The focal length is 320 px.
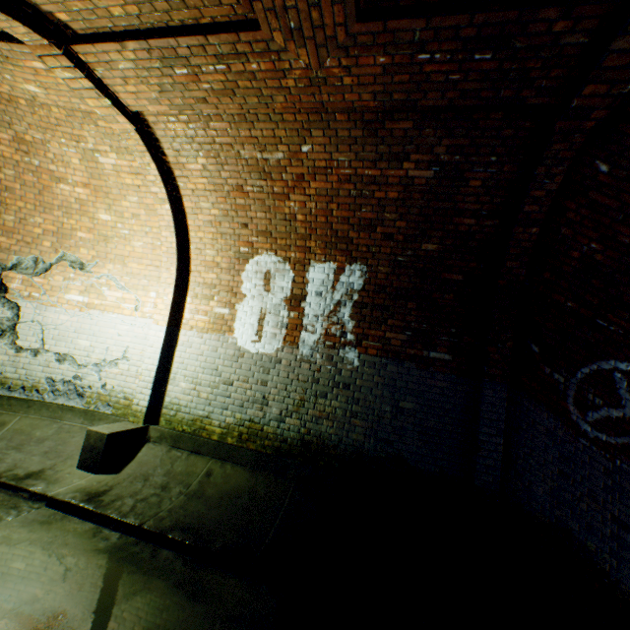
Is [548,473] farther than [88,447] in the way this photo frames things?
No

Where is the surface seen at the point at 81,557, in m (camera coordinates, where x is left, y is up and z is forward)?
(2.13, -2.21, 2.87)

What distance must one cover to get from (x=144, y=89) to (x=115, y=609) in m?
4.91

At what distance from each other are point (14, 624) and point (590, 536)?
5515mm

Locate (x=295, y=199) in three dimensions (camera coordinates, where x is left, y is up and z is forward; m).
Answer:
(0.27, 1.64, 4.46)

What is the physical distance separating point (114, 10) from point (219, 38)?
3.10 ft

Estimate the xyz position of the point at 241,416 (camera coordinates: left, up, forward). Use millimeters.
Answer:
(1120, -1555, 4809)

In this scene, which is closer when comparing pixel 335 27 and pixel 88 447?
pixel 335 27

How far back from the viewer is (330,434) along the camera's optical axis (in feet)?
14.8

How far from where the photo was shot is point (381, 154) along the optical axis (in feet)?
12.3

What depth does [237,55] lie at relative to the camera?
9.59 ft

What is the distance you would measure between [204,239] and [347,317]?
2.67 meters

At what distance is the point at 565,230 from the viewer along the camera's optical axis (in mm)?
3701

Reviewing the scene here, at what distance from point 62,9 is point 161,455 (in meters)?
5.13

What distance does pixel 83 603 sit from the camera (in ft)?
7.86

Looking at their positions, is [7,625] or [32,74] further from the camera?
[32,74]

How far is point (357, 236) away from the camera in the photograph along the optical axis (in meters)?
4.49

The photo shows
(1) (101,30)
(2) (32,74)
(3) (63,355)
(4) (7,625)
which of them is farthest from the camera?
(3) (63,355)

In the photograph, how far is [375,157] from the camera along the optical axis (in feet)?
12.5

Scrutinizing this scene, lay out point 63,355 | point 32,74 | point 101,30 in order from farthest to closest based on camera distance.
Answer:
point 63,355 > point 32,74 > point 101,30

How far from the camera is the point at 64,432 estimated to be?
4875 mm

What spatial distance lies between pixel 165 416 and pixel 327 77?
16.7 ft

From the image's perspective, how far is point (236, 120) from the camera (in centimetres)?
384
